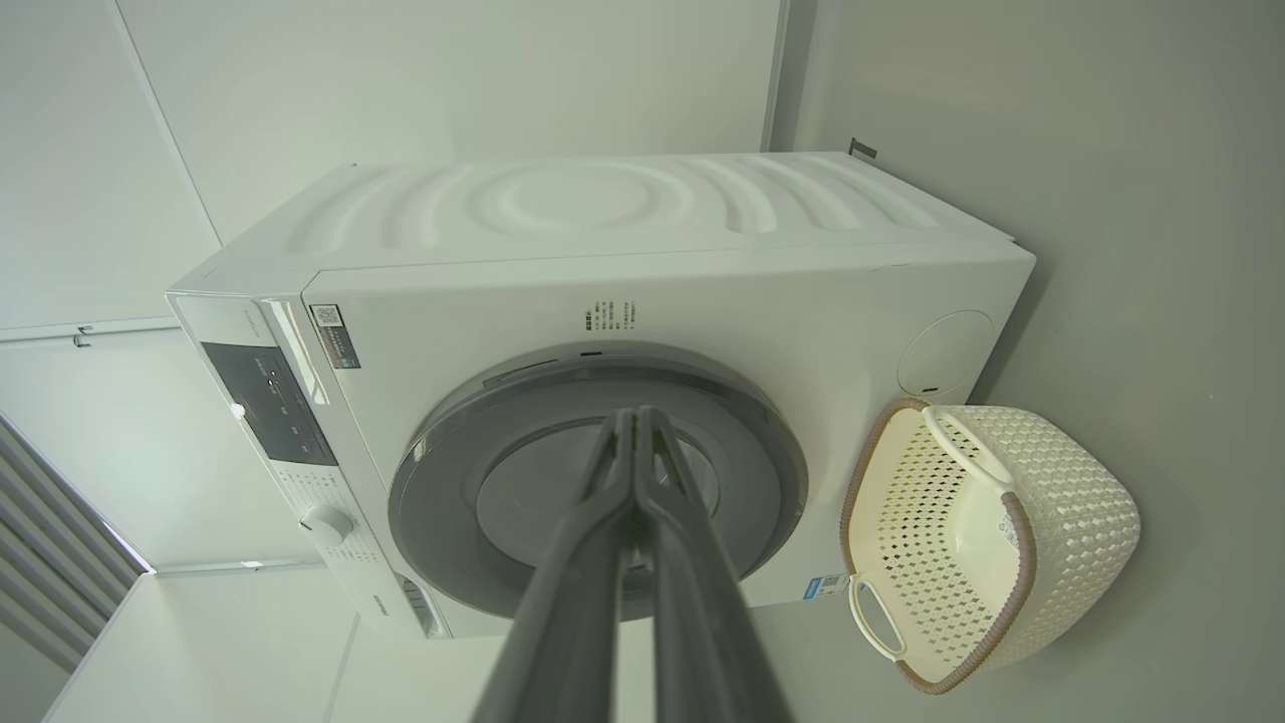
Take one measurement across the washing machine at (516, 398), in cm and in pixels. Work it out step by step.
True size: about 76.1 cm
Edge pixels: (230, 407), (973, 384)
Size in pixels = sqrt((973 - 230)^2 + (407 - 384)^2) = 743 px
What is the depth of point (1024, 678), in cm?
54.0
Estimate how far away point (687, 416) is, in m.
0.479
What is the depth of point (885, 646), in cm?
54.5
